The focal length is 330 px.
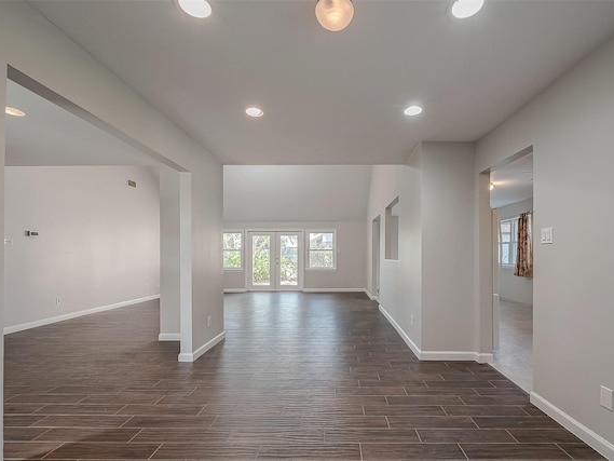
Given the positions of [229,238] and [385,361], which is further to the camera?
[229,238]

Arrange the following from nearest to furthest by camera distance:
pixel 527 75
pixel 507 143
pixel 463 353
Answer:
pixel 527 75 < pixel 507 143 < pixel 463 353

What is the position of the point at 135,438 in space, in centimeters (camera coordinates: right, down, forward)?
(-113, 138, 222)

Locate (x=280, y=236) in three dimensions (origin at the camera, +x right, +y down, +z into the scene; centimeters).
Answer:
(-79, 19, 991)

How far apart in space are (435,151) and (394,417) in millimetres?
2719

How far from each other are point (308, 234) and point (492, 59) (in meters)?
8.01

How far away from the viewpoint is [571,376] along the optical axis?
219cm

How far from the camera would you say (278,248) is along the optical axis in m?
9.92

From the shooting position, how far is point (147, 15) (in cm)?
169

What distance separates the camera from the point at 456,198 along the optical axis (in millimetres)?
3696

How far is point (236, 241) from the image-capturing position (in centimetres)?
1000

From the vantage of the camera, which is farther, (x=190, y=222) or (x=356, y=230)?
(x=356, y=230)

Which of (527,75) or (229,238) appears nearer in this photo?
(527,75)

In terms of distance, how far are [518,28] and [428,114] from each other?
118 centimetres

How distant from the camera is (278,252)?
991cm

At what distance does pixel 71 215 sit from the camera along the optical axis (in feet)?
20.9

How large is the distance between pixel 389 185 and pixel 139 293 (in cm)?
642

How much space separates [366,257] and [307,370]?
6479 mm

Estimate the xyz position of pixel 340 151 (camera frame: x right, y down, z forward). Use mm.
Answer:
(412, -960, 4038)

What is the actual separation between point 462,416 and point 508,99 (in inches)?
97.2

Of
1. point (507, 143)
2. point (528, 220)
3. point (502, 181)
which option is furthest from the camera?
point (528, 220)

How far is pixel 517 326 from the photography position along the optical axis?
539cm

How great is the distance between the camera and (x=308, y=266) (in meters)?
9.84
